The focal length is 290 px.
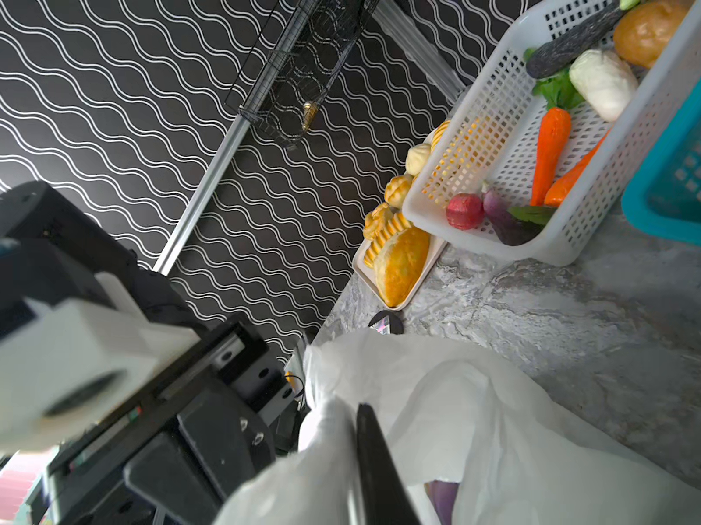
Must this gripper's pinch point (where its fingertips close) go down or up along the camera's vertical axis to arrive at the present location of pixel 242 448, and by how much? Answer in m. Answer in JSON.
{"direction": "down", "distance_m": 0.029}

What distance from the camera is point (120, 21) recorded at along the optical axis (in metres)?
0.518

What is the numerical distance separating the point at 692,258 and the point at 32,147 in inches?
36.76

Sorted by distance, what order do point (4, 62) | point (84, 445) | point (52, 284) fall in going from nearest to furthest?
1. point (52, 284)
2. point (84, 445)
3. point (4, 62)

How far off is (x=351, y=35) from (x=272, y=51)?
0.543 ft

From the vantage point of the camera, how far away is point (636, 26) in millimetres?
314

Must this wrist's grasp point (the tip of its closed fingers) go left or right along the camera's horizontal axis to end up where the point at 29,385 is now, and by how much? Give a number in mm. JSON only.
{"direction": "left", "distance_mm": 76}

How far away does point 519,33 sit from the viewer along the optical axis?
1.466 feet

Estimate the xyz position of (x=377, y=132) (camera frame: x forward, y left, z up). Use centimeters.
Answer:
(73.6, -6.6, 30.9)

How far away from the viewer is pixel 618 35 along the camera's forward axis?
0.334m

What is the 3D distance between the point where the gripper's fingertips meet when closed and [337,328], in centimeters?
60.8

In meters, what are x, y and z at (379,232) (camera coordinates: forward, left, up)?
(0.653, -0.063, 0.063)

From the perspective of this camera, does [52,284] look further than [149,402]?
No

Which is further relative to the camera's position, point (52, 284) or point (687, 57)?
point (687, 57)

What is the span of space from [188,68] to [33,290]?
2.166 ft

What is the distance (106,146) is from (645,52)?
829mm

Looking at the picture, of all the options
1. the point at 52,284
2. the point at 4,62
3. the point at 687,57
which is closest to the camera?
the point at 52,284

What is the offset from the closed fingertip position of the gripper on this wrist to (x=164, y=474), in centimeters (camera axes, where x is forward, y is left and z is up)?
(2.5, 7.4, -3.3)

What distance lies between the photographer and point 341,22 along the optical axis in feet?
2.088

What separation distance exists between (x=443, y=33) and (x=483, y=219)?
456mm

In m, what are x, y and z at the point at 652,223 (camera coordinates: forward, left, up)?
(0.201, -0.206, 0.025)

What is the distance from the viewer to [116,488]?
12.4 centimetres

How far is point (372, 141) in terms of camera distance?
2.420ft

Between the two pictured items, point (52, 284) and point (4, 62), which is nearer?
point (52, 284)

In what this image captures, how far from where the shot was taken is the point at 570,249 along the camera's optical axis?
12.26 inches

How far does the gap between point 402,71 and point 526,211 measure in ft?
1.783

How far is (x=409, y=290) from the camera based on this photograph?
52.5cm
